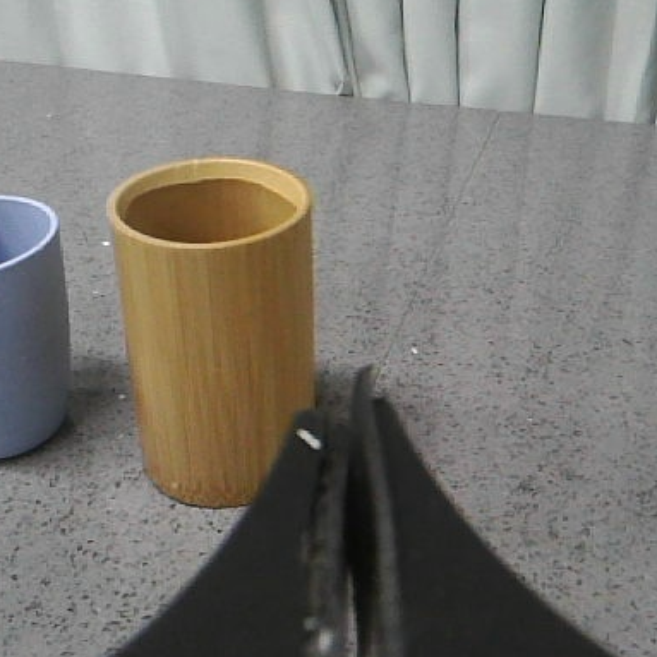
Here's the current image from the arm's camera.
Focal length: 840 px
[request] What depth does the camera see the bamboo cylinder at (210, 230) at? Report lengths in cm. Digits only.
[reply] 38.4
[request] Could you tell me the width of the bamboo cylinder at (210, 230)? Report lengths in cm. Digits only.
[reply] 7.7
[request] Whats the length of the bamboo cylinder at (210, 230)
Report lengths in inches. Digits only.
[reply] 5.9
